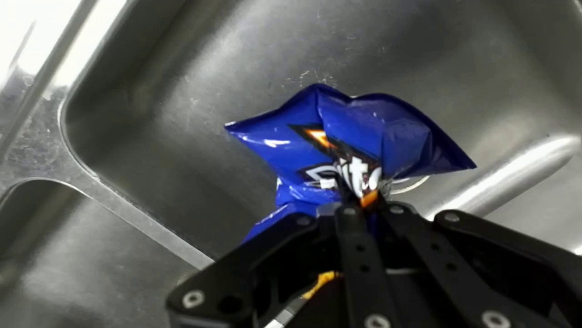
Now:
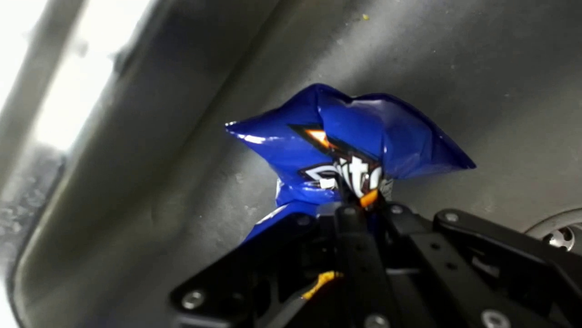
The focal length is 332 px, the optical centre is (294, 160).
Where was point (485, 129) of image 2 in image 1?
[338, 57]
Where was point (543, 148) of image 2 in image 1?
[369, 72]
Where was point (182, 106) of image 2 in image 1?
[152, 24]
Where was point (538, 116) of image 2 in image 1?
[366, 52]
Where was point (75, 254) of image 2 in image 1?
[89, 107]
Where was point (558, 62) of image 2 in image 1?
[376, 20]
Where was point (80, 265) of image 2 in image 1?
[91, 115]
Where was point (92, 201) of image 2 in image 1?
[102, 74]
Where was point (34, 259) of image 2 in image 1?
[73, 102]
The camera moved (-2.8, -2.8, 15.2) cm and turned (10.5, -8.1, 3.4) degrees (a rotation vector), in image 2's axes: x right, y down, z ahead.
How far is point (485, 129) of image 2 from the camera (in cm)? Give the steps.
In image 1: (338, 57)
Lens distortion: small
With the camera's turn undone = (338, 57) rotated by (-10.5, 8.1, -3.4) degrees = (380, 115)
Parallax in x = 380 - 485 = -105 px
Pixels from centre = 380 - 294 = 86 px
Depth = (focal length * move right - pixels from centre * move ahead) / parallax = (332 * (-2.8) - 86 * 15.2) / (-105) = (-929.6 - 1307.2) / (-105) = -2236.8 / (-105) = 21.3 cm
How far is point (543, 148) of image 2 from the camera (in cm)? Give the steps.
In image 1: (369, 72)
Lens distortion: small
With the camera's turn undone = (369, 72) rotated by (-10.5, 8.1, -3.4) degrees = (413, 127)
Parallax in x = 413 - 543 = -130 px
Pixels from centre = 413 - 294 = 119 px
Depth = (focal length * move right - pixels from centre * move ahead) / parallax = (332 * (-2.8) - 119 * 15.2) / (-130) = (-929.6 - 1808.8) / (-130) = -2738.4 / (-130) = 21.1 cm
